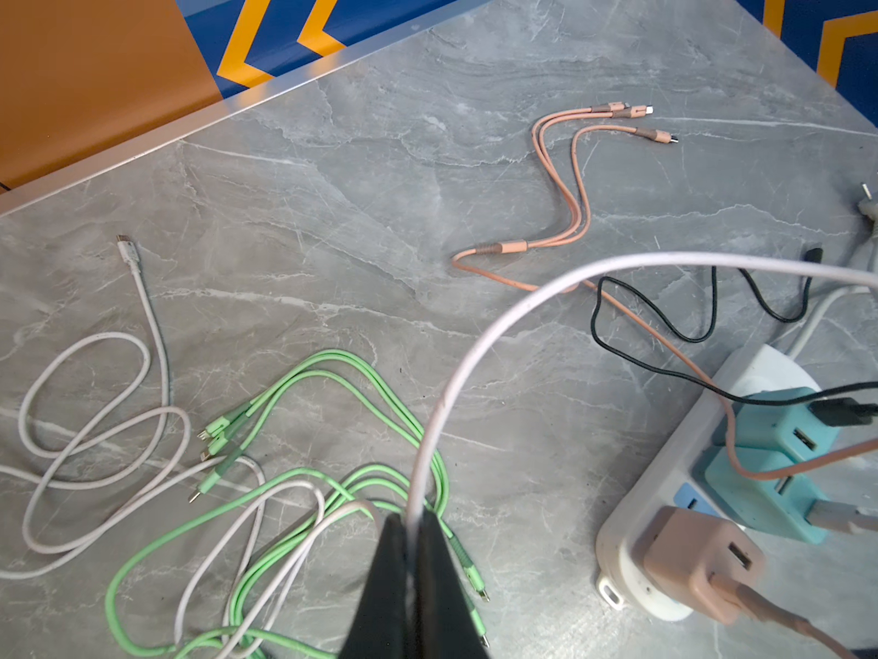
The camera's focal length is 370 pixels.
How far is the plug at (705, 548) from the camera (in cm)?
17.7
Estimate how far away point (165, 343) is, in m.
0.274
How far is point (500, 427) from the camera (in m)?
0.266
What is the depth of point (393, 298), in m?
0.292
